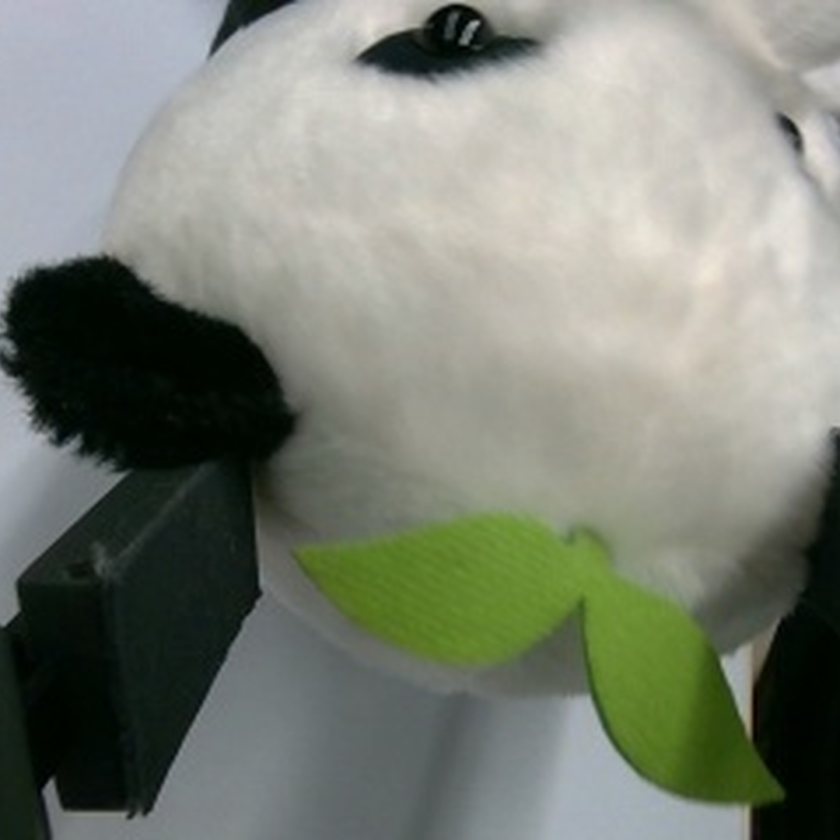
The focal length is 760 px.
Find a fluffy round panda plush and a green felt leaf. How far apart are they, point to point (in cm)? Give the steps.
Fluffy round panda plush: at (488, 285), depth ≈ 9.8 cm
Green felt leaf: at (659, 684), depth ≈ 8.2 cm
Gap in the image plane ≈ 4.9 cm
Depth gap = 9.8 - 8.2 = 1.6 cm
Total distance = √(gap in the image plane² + depth gap²) = √(4.9² + 1.6²) = 5.2 cm
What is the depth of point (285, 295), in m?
0.093
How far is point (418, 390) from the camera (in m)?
0.100
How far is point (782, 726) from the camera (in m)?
0.320
